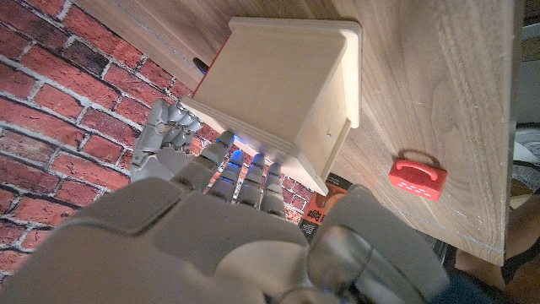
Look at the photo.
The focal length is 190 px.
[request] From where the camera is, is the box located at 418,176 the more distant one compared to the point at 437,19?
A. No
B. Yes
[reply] B
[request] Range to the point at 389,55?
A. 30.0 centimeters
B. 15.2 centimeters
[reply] B
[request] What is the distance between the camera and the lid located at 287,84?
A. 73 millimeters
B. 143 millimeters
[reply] B
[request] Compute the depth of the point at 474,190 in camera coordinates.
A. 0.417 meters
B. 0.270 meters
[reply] B
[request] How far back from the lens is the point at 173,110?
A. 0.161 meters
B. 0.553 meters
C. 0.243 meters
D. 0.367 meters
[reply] C
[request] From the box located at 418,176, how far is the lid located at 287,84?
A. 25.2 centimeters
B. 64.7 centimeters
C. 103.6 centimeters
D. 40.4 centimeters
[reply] A
